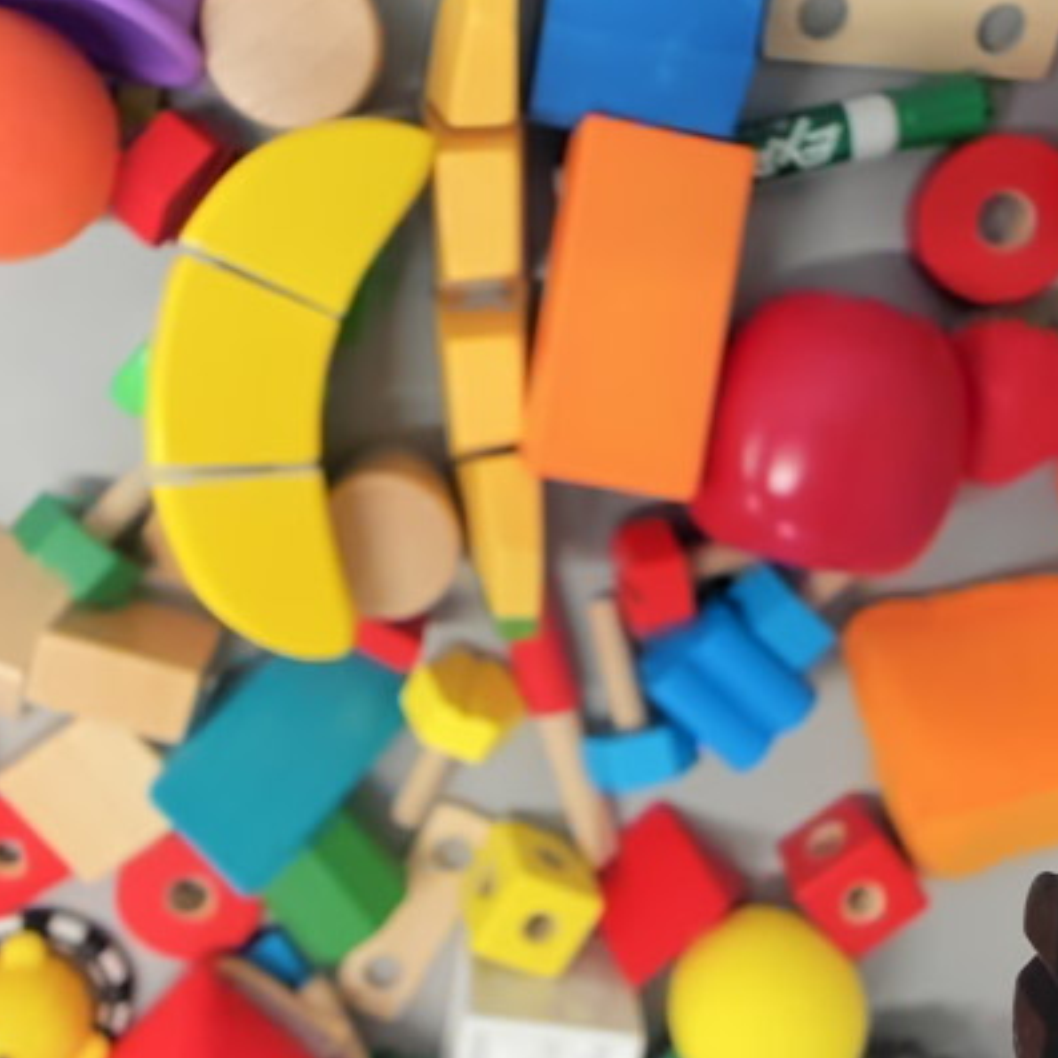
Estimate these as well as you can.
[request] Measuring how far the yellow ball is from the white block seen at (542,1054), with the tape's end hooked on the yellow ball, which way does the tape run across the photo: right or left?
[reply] Left.
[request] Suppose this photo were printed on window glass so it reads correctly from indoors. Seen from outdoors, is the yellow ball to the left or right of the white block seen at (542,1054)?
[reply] Left.
